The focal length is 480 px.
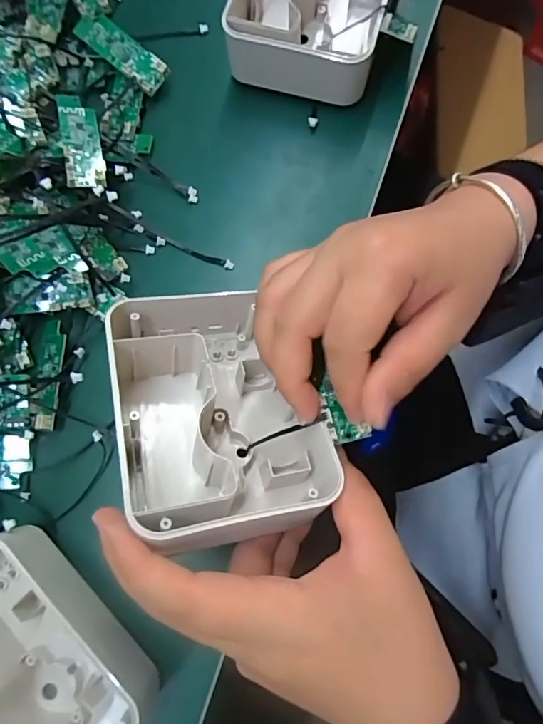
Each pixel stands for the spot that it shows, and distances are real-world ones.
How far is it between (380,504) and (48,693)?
0.716ft

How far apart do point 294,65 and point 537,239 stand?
186mm

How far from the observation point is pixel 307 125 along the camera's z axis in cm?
32.9

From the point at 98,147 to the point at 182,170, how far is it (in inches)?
2.16

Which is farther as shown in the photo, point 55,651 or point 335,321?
point 55,651

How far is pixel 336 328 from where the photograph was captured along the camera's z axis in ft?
0.687

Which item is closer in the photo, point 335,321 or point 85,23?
point 335,321

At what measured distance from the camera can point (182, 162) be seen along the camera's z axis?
1.084 feet

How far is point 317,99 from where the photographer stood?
12.93 inches

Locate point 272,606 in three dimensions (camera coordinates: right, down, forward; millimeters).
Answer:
(0, 96, 188)

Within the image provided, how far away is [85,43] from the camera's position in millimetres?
336

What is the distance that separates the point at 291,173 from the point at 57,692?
13.76 inches

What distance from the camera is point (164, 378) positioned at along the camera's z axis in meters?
0.275

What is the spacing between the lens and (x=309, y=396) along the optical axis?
22.7 centimetres

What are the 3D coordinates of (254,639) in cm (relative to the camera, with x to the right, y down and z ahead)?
(-0.6, 10.7, 18.4)

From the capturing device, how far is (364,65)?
295mm

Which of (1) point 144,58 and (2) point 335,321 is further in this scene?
(1) point 144,58

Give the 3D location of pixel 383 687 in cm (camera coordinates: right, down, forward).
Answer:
(4.6, 13.2, 19.4)

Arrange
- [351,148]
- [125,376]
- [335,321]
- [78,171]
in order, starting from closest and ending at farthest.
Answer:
[335,321]
[125,376]
[78,171]
[351,148]

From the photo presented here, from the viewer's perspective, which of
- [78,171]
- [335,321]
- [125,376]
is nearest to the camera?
[335,321]

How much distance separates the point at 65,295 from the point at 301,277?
165 millimetres

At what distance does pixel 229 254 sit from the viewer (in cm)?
31.9

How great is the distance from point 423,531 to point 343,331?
0.783ft
